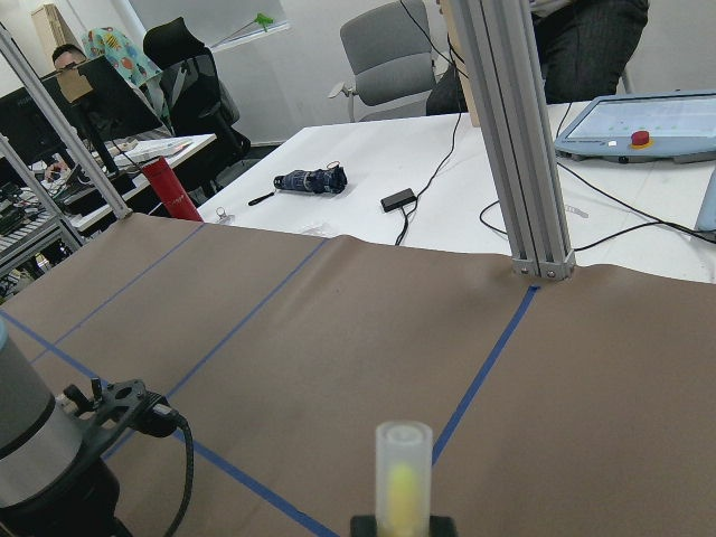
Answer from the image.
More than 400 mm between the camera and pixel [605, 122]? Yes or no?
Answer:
Yes.
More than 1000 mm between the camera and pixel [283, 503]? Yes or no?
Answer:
No.
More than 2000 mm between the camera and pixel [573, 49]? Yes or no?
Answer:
No.
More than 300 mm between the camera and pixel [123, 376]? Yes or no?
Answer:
Yes.
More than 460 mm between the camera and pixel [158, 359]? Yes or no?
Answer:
Yes.
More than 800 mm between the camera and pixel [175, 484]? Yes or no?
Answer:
No.
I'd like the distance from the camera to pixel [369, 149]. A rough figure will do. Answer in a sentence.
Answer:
The range from the camera to pixel [369, 149] is 1452 mm.
